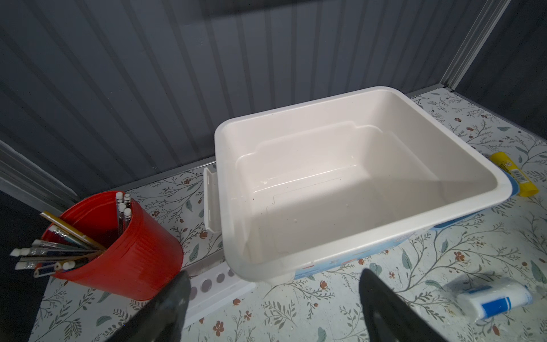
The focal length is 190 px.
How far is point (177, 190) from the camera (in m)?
0.456
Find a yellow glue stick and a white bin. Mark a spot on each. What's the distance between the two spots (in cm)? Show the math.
Yellow glue stick: at (498, 158), depth ≈ 42.3 cm
White bin: at (342, 172), depth ≈ 44.6 cm
Offset in the image plane ≈ 33.9 cm
Depth offset = 44.6 - 42.3 = 2.3 cm
Distance = √(offset in the image plane² + depth offset²) = √(33.9² + 2.3²) = 34.0 cm
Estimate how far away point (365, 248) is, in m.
0.189
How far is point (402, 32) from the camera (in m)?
0.499
